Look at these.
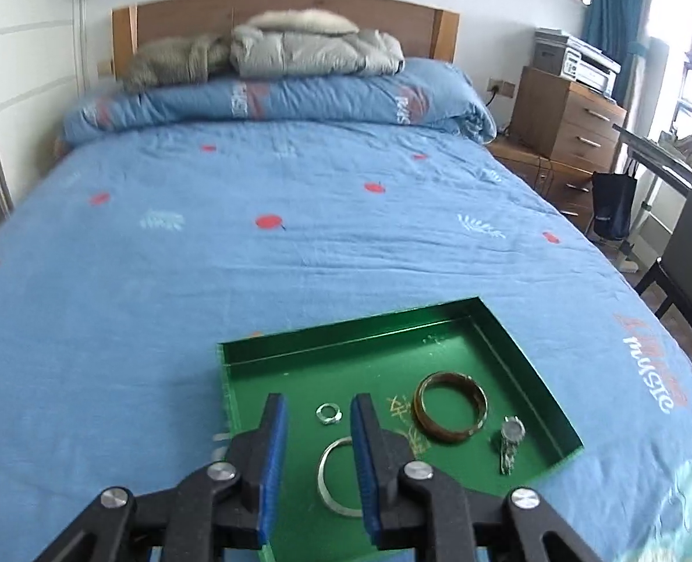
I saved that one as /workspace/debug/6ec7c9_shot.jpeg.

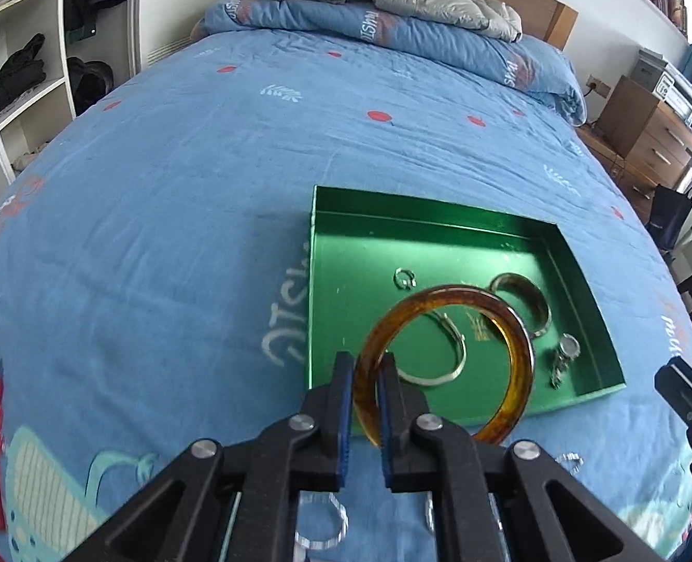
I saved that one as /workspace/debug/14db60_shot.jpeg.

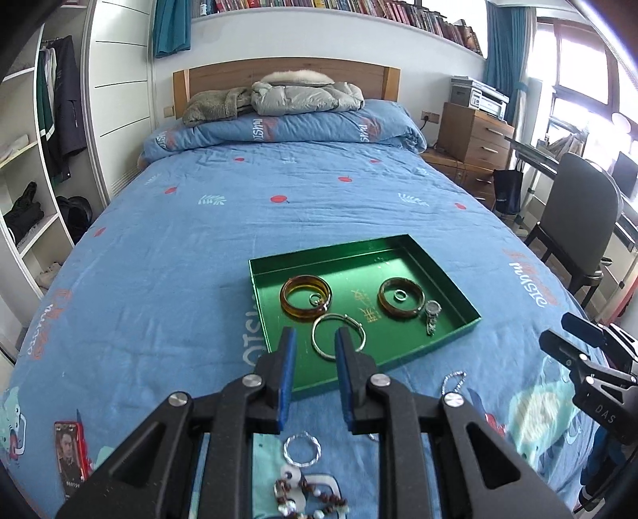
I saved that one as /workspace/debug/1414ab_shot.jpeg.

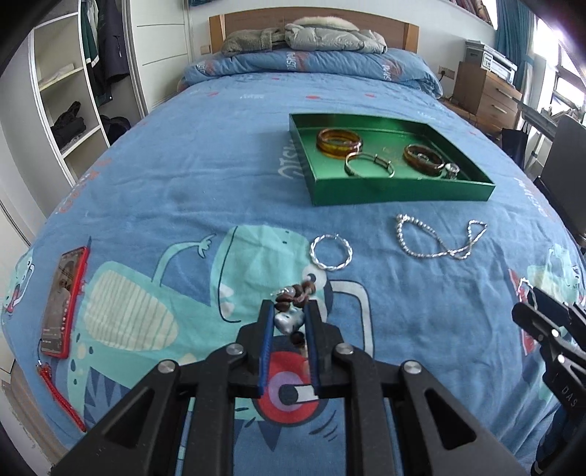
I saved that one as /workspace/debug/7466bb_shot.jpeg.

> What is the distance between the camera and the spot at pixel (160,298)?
180 mm.
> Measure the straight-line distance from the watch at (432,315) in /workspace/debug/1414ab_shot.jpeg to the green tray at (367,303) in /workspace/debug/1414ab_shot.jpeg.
99 mm.
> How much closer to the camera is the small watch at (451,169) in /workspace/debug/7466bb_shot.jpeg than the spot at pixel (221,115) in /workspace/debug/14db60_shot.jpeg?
152 mm.
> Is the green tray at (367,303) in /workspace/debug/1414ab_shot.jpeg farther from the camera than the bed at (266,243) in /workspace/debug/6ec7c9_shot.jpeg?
No.
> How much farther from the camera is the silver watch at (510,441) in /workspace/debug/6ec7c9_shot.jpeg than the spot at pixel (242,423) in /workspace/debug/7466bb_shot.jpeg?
157 mm.
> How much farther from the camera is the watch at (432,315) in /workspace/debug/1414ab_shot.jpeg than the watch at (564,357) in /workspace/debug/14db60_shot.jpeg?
84 mm.
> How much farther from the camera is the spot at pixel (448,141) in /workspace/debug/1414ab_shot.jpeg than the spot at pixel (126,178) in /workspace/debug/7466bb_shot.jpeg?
1215 mm.
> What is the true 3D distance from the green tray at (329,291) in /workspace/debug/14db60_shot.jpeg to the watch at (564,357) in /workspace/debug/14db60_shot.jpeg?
227 mm.
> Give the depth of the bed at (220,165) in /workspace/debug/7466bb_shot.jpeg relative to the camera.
297 mm.
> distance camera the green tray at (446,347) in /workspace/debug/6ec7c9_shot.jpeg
383 mm.
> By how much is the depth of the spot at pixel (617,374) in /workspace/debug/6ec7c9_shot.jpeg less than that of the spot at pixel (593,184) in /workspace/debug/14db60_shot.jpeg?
184 mm.
